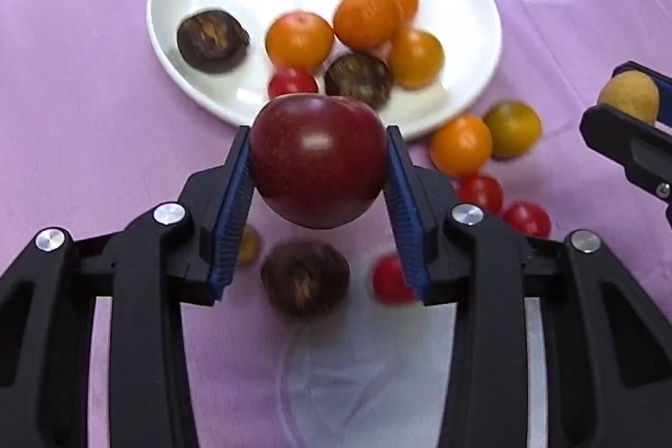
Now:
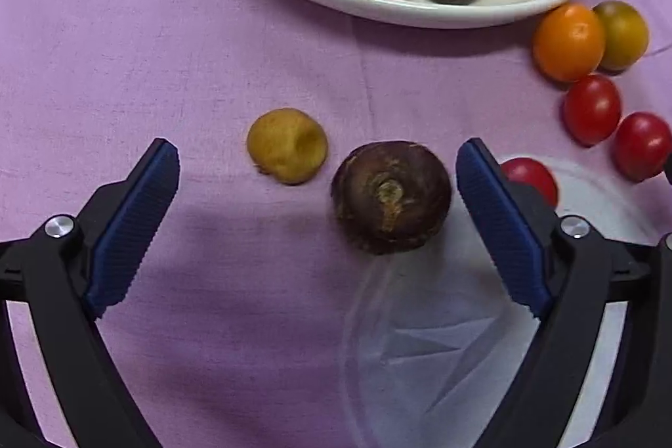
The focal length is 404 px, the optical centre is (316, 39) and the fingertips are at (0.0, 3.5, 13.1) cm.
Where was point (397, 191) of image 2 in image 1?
[305, 278]
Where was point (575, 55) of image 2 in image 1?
[464, 160]
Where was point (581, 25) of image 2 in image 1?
[469, 136]
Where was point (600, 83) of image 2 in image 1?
[484, 182]
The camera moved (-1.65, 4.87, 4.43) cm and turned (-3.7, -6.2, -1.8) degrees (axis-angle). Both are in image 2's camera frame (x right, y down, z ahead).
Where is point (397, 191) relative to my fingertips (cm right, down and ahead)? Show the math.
Match in image 1: (305, 278)
Lens distortion: too large to triangulate
Depth by eye: about 12.4 cm
Right of the camera: about 2.6 cm
Down from the camera: about 5.0 cm
Offset = (right, down, depth) - fingertips = (2.6, 5.0, 12.4) - (0.0, 3.5, 13.1) = (2.6, 1.5, -0.7) cm
Is that point where the fingertips would close? maybe
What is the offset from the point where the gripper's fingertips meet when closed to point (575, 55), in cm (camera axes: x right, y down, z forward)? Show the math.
Match in image 1: (464, 160)
Lens distortion: too large to triangulate
Depth by eye: about 15.4 cm
Right of the camera: about 11.6 cm
Down from the camera: about 0.7 cm
Offset = (right, down, depth) - fingertips = (11.6, 0.7, 15.4) - (0.0, 3.5, 13.1) = (11.6, -2.8, 2.3) cm
Is that point where the fingertips would close? no
